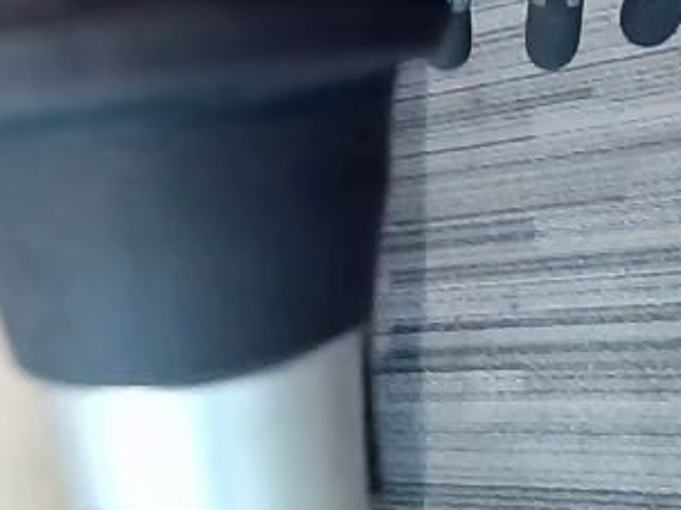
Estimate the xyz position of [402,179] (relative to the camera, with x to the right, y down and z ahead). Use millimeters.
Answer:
(63, -77, 681)

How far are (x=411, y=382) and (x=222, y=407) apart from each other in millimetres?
586

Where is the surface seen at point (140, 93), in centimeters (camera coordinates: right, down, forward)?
(-1.5, -1.2, 5.3)

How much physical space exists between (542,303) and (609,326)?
0.202ft

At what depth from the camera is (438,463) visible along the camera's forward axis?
608 millimetres

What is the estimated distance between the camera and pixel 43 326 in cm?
6.7

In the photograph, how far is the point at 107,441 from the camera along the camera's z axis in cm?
6.9

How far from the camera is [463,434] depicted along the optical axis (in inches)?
23.63

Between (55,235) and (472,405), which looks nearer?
(55,235)

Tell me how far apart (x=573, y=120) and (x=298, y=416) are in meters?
0.590

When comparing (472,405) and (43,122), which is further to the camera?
(472,405)

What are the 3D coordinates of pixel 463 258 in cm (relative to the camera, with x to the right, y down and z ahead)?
(11.6, 0.3, 63.0)

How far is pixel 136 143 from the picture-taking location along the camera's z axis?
56 millimetres

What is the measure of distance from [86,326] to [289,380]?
1.8 centimetres

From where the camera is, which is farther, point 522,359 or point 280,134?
point 522,359

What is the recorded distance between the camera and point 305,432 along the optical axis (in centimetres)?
6.6

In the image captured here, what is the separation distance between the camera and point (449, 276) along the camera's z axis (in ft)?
2.080

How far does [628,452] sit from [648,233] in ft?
0.588

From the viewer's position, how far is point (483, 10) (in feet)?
2.187

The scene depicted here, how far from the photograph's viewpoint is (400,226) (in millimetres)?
672

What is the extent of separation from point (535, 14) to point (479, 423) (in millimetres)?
491
